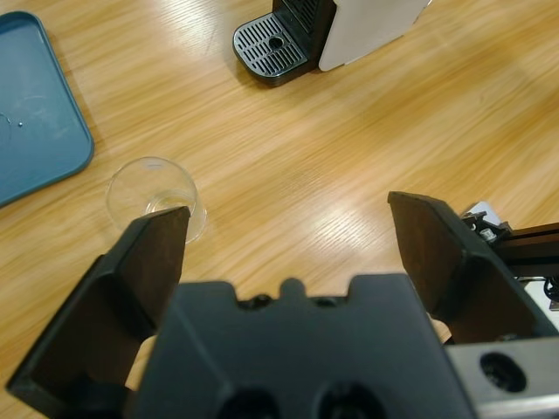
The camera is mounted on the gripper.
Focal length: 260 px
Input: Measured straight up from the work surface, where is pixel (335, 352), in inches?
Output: 10.3 inches
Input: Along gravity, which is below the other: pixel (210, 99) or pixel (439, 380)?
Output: pixel (210, 99)
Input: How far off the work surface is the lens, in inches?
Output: 12.1 inches
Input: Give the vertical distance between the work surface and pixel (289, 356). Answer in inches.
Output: 10.2 inches
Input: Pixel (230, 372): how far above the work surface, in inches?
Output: 10.2 inches
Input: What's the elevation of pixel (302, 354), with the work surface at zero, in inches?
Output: 10.2 inches
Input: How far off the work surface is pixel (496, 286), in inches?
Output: 9.7 inches
